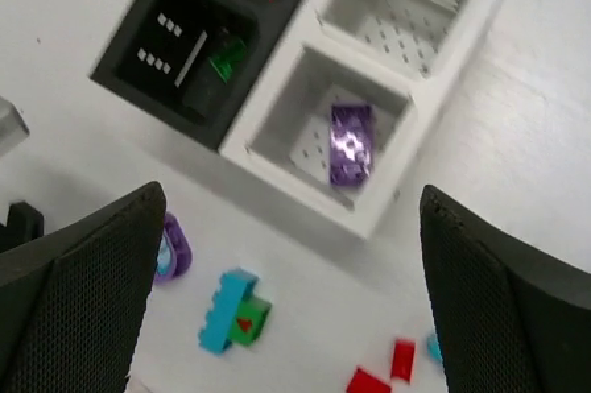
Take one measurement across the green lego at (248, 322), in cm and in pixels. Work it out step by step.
Real size ~ 3.6 cm
Opposite edges: (240, 343), (257, 299)
Apparent size = sqrt((257 - 240)**2 + (343 - 299)**2) = 47 px
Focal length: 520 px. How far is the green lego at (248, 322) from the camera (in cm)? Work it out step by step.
Depth = focal length * real size / apparent size = 520 * 3.6 / 47 = 39.8 cm
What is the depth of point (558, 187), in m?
0.41
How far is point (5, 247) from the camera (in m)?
0.30
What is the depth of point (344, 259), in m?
0.43
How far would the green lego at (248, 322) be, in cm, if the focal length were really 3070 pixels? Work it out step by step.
Depth = focal length * real size / apparent size = 3070 * 3.6 / 47 = 235.1 cm
